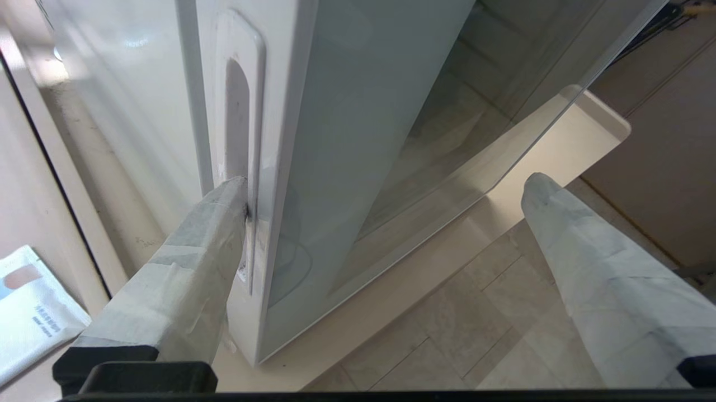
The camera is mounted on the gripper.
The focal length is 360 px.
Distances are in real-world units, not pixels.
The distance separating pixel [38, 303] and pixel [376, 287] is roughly 30.3 cm.
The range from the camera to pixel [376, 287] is 39.8 cm.
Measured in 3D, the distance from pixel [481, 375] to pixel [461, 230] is 108.4 cm.
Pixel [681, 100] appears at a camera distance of 156.7 cm.
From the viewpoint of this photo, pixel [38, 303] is 30.3 cm away.
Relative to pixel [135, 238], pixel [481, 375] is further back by 96.2 cm.
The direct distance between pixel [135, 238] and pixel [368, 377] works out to 102.7 cm.
